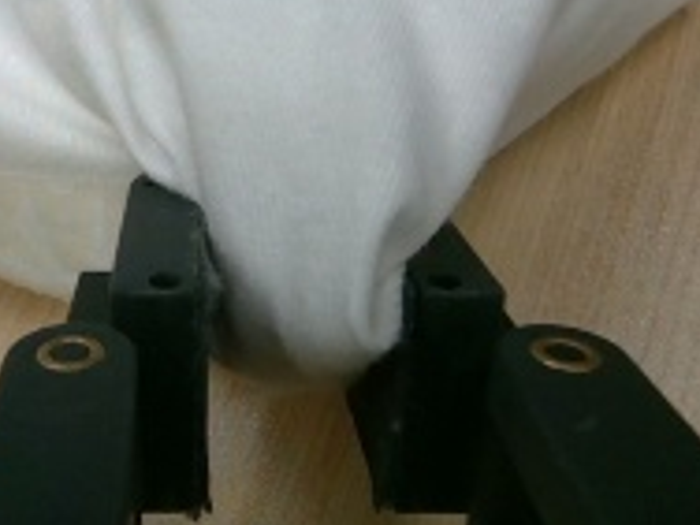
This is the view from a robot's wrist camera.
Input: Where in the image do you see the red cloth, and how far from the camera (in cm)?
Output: There isn't a red cloth in this view.
Input: Estimate the distance between the camera and the cloth at (161, 5).
Output: 8.1 cm.
Input: Give me the range from the camera to pixel (575, 433).
Output: 6.6 cm.
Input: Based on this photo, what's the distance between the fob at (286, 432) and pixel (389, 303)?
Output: I don't see the fob anywhere in the frame.
